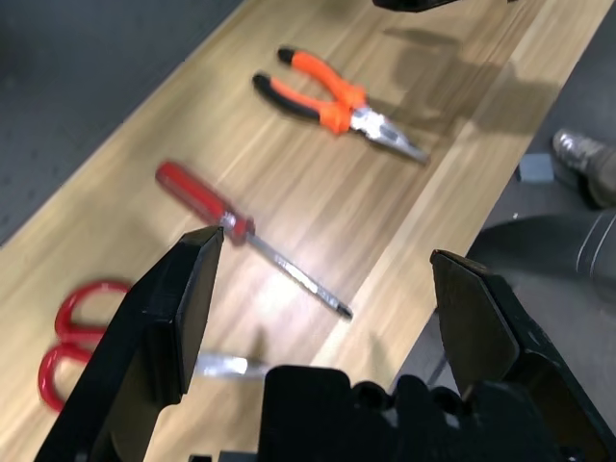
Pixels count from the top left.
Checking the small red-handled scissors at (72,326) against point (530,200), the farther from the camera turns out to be point (530,200).
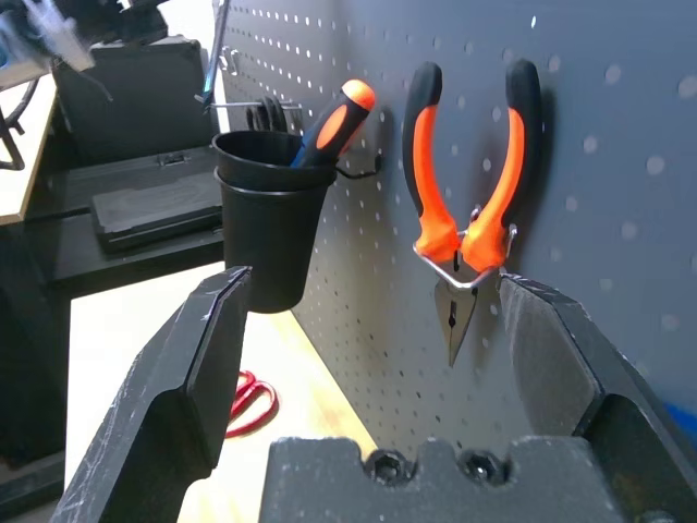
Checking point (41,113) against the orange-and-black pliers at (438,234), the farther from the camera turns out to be point (41,113).
